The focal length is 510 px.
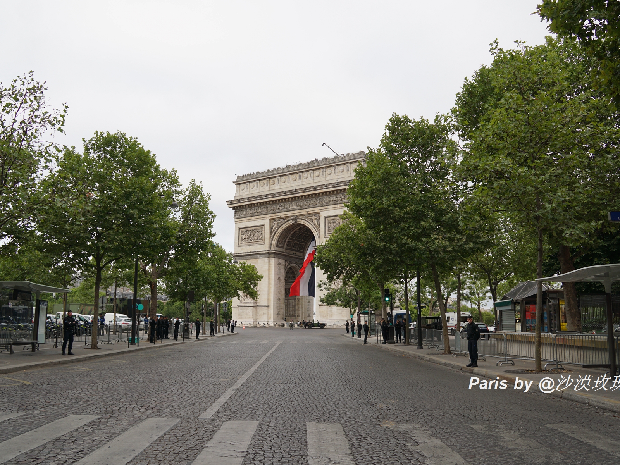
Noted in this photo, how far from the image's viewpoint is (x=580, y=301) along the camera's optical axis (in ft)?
69.8

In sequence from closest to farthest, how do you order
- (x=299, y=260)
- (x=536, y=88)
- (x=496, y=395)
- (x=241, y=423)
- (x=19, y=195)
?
1. (x=241, y=423)
2. (x=496, y=395)
3. (x=19, y=195)
4. (x=536, y=88)
5. (x=299, y=260)

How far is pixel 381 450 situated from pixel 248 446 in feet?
4.42

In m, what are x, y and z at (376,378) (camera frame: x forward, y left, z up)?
(11.73, -1.52, -3.35)

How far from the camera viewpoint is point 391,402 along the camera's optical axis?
8305 mm

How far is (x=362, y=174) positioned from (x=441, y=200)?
272 inches

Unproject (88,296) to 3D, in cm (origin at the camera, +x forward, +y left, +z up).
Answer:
(6851, 3013, -872)

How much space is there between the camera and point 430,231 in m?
21.1

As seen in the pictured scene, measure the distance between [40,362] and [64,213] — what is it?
6.48m

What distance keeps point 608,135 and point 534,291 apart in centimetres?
1168

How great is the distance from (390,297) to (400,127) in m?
10.6

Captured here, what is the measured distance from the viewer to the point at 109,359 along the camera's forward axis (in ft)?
57.4

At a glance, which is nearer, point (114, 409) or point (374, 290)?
point (114, 409)

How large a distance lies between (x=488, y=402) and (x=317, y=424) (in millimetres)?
3844

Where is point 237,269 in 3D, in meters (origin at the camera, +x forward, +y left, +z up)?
(60.91, 8.68, -4.44)

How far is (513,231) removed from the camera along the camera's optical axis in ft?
104

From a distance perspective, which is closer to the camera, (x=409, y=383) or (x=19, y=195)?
(x=409, y=383)

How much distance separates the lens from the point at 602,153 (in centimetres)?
1680

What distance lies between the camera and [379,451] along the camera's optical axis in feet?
16.9

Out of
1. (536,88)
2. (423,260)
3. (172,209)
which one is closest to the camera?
(536,88)

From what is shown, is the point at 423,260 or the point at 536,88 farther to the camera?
the point at 423,260

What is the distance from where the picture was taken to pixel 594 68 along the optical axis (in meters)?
8.17

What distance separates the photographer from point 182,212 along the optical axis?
3297cm
